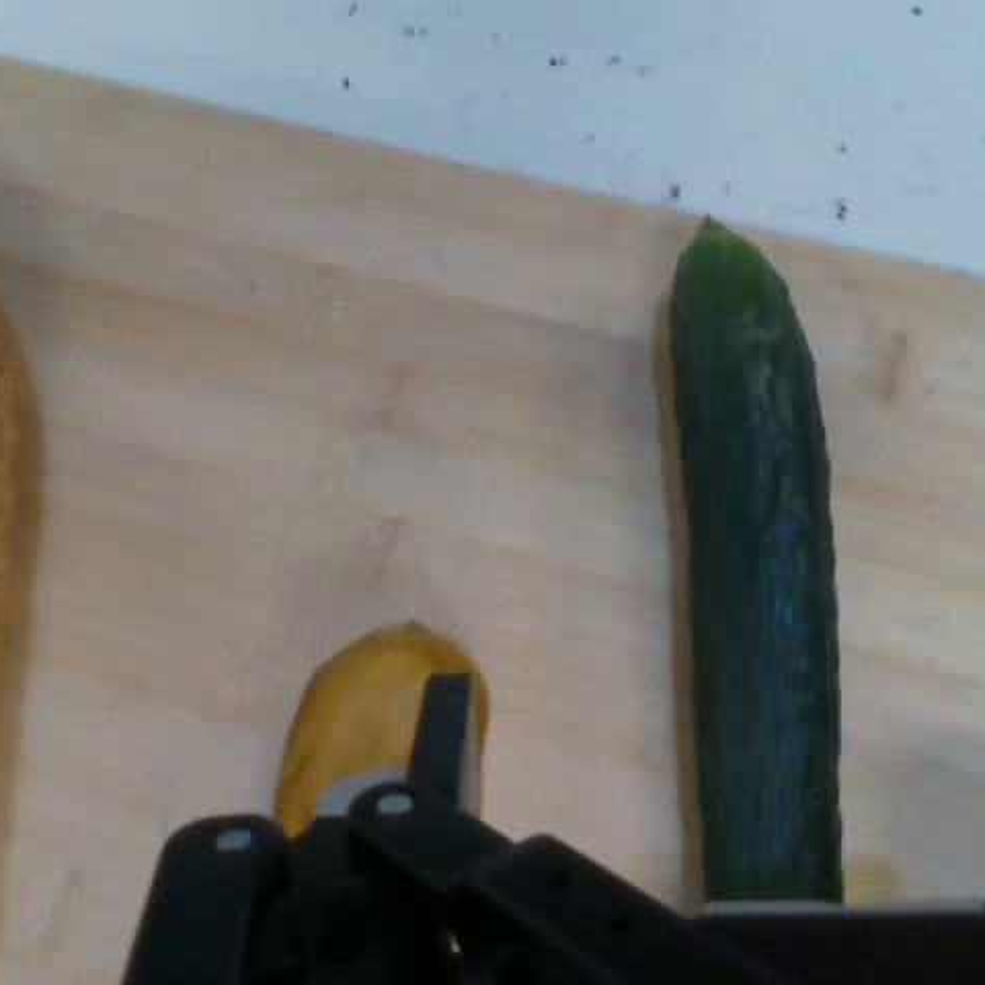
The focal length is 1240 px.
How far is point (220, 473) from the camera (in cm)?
39.0
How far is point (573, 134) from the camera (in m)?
0.42
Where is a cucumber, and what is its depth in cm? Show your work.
Position in the image: (762, 565)
Edges: (689, 565), (834, 556)
Span in the image = sqrt((834 - 689)**2 + (565 - 556)**2) = 145 px
True span ~ 3.8 cm
Depth = focal length * true span / span in the image = 1240 * 3.8 / 145 = 32.5 cm
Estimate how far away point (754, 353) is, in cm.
33.6
